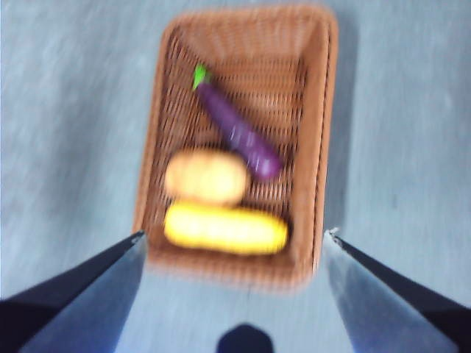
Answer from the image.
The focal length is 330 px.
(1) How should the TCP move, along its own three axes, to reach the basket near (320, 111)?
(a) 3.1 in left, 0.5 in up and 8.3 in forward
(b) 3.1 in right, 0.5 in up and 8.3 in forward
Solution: b
